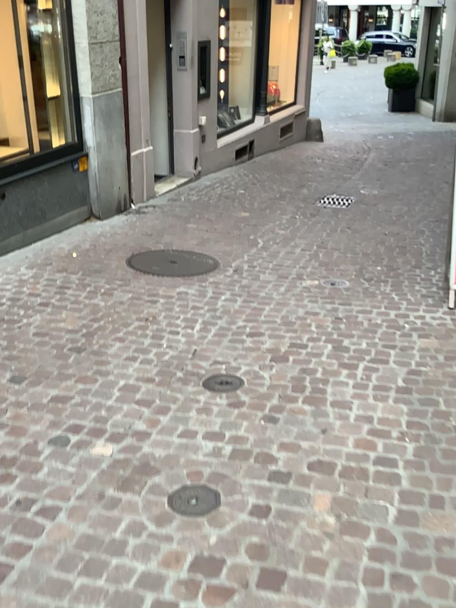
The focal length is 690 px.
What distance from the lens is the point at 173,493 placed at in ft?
8.19

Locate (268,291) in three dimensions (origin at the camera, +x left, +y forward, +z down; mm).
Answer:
(-265, 4632, -82)

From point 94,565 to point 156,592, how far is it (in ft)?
0.76

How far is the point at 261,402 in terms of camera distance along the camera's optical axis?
3147mm

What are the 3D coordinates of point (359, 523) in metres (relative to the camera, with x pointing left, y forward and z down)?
(-0.44, 2.32, 0.74)

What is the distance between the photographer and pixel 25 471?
2594mm

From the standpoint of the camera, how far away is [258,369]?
347cm

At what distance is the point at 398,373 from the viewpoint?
3394 mm

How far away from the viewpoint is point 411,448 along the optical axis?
2.75 metres

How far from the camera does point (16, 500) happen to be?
2413 mm

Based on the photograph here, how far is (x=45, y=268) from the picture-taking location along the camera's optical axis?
4893 millimetres

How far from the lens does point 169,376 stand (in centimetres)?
340

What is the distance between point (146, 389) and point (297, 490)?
1.03 metres

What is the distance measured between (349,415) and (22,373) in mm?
1586

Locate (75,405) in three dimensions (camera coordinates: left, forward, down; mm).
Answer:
(690, 3093, 459)
